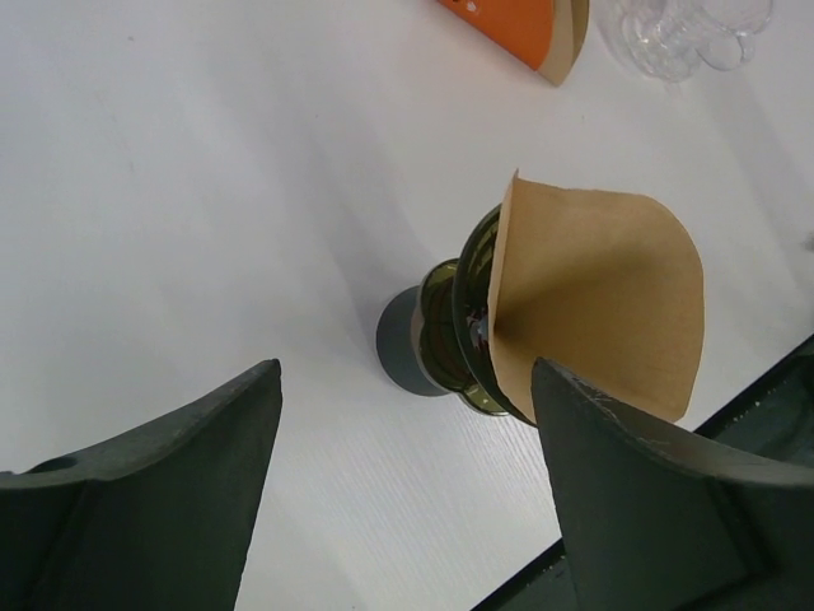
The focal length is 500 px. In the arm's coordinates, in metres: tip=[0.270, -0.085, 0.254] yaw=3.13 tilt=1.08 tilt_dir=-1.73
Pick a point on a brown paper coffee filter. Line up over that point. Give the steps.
Brown paper coffee filter: at (598, 280)
Spot straight below the gripper: (331, 387)
Gap right in the picture ≈ 0.102 m
Gap up in the picture ≈ 0.042 m
Picture right, in the arm's axes = (cos(yaw), sin(yaw)) = (cos(3.13), sin(3.13)) = (-1.000, 0.012)
Picture up, in the arm's axes = (-sin(yaw), cos(yaw)) = (-0.012, -1.000)
Move = gap right × picture right + gap up × picture up = 0.102 × (-1.000, 0.012) + 0.042 × (-0.012, -1.000) = (-0.103, -0.041) m
Target = tip + move = (0.270, -0.085) + (-0.103, -0.041) = (0.167, -0.126) m
Length of the move = √((-0.103)² + (-0.041)²) = 0.111 m
Lined up to begin with (within 0.02 m)? 0.111 ≥ 0.02, so no
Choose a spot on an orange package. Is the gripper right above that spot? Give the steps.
Orange package: at (541, 32)
Spot straight below the gripper: (331, 387)
Gap right in the picture ≈ 0.171 m
Gap up in the picture ≈ 0.302 m
Picture right, in the arm's axes = (cos(yaw), sin(yaw)) = (cos(3.13), sin(3.13)) = (-1.000, 0.012)
Picture up, in the arm's axes = (-sin(yaw), cos(yaw)) = (-0.012, -1.000)
Move = gap right × picture right + gap up × picture up = 0.171 × (-1.000, 0.012) + 0.302 × (-0.012, -1.000) = (-0.175, -0.300) m
Target = tip + move = (0.270, -0.085) + (-0.175, -0.300) = (0.095, -0.385) m
Length of the move = √((-0.175)² + (-0.300)²) = 0.347 m
Lined up (within 0.02 m)? 0.347 ≥ 0.02, so no
